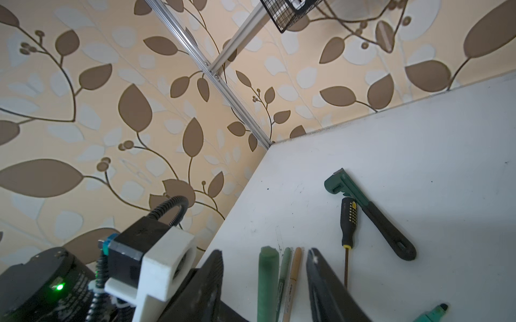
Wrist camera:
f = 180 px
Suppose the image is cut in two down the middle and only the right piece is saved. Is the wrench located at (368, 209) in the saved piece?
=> yes
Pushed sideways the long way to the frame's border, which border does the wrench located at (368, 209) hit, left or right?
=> left
